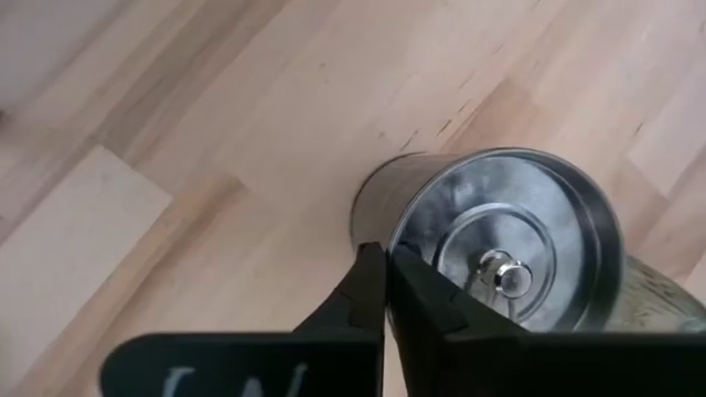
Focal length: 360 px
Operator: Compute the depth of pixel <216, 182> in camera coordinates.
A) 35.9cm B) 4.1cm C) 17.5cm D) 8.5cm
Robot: C
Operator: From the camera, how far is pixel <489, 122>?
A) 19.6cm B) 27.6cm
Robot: A
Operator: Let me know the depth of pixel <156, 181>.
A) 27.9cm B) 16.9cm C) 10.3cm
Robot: B
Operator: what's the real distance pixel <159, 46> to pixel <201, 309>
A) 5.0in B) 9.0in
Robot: A
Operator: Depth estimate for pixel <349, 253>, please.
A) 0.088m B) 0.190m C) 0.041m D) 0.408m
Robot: B
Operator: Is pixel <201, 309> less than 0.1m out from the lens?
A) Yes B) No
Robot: B
